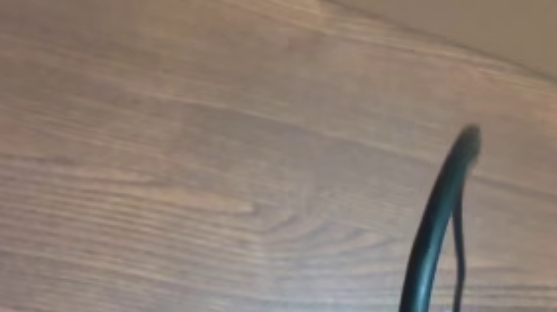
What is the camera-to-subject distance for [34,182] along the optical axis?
557 millimetres

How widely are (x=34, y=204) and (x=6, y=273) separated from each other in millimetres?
56

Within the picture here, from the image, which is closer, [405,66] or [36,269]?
[36,269]

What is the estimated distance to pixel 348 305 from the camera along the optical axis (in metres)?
0.564

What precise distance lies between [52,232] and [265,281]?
168 millimetres

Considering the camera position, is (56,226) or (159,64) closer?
(56,226)

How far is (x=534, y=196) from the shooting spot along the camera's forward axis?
657 mm

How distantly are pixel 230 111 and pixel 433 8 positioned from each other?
9.94 inches

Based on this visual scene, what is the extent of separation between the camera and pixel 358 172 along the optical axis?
0.625m

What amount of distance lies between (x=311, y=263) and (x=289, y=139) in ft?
0.403

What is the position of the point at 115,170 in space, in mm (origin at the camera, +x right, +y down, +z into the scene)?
(-131, 12, 575)

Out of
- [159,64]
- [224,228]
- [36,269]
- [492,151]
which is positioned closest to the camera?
[36,269]

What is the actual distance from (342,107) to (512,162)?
19.8 cm

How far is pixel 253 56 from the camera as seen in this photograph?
2.155 feet

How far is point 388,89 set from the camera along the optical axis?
67.8 cm

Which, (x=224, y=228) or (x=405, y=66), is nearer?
(x=224, y=228)

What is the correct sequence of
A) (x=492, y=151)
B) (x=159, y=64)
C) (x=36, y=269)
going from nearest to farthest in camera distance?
1. (x=36, y=269)
2. (x=159, y=64)
3. (x=492, y=151)

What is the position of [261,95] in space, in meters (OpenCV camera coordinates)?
(-0.014, -0.059, 0.639)

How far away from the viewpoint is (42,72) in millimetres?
602

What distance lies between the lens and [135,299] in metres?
0.533

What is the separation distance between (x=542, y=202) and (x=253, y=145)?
0.312 metres

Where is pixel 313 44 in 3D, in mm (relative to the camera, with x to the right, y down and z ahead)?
(38, -118, 682)

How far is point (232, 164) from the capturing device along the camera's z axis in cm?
60.0
